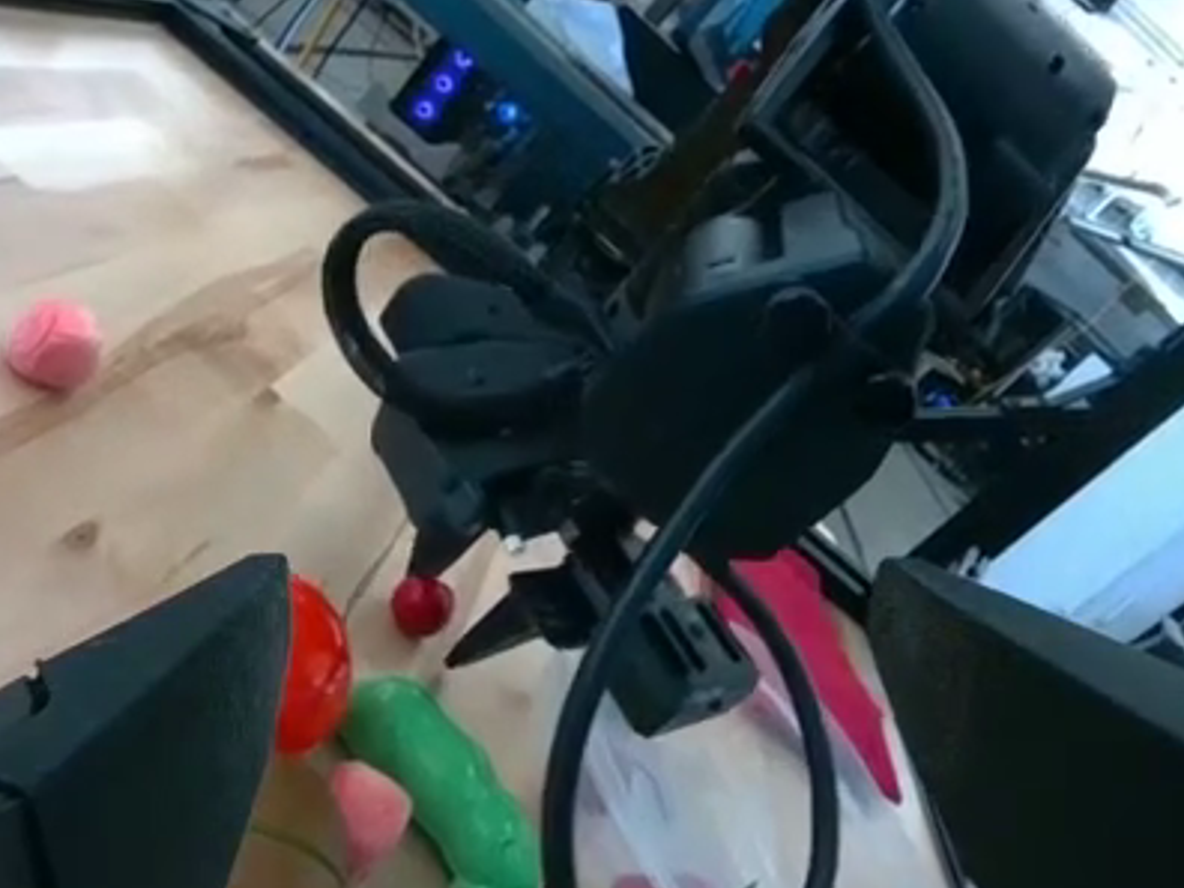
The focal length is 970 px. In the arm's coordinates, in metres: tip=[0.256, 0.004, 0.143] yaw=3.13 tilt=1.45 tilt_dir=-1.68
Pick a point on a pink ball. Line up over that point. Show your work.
Pink ball: pixel (49, 345)
Spot straight below the gripper: below the image
Error right in the image ≈ -0.092 m
Error up in the image ≈ 0.246 m
Image right, in the arm's axes = (cos(yaw), sin(yaw)) = (cos(3.13), sin(3.13)) = (-1.000, 0.012)
Image up, in the arm's axes = (-sin(yaw), cos(yaw)) = (-0.012, -1.000)
Move = error right × image right + error up × image up = -0.092 × (-1.000, 0.012) + 0.246 × (-0.012, -1.000) = (0.089, -0.247) m
Goal = tip + move = (0.256, 0.004) + (0.089, -0.247) = (0.345, -0.243) m
Distance to move = √(0.089² + (-0.247)²) = 0.263 m
Already lined up (within 0.02 m)? 0.263 ≥ 0.02, so no
